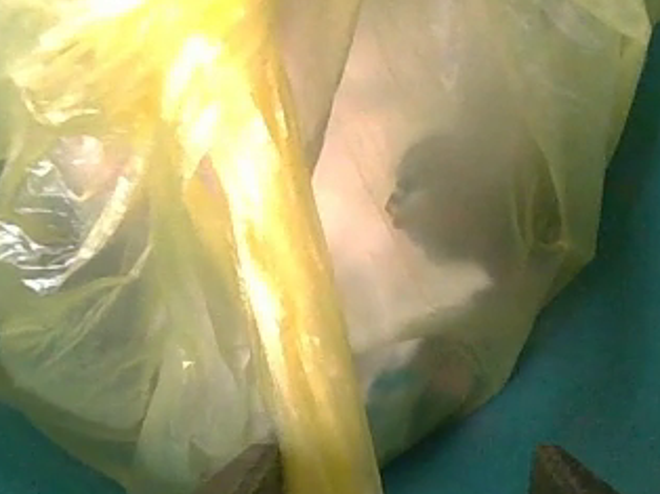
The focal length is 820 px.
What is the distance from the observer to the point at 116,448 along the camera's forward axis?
20.4cm

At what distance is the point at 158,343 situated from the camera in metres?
0.185

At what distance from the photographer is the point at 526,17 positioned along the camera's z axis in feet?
0.612

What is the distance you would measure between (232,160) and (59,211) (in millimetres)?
54

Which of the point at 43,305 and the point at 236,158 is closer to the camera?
the point at 236,158

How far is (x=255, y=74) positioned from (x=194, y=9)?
0.52 inches

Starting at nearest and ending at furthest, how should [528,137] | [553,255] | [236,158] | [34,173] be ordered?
[236,158] < [34,173] < [528,137] < [553,255]

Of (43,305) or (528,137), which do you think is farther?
(528,137)

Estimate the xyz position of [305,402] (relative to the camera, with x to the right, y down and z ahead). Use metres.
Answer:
(-0.004, 0.025, 0.129)

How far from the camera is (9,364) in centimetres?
19.3

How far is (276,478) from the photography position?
132 millimetres

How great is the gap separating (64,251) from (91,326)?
20mm

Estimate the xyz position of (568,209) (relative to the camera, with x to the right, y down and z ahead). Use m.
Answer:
(0.065, -0.010, 0.220)

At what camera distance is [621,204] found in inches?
9.12

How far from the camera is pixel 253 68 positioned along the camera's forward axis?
0.426 ft

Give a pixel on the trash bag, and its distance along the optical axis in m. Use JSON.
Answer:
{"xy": [152, 198], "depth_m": 0.158}

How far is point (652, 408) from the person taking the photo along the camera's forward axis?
0.182 metres
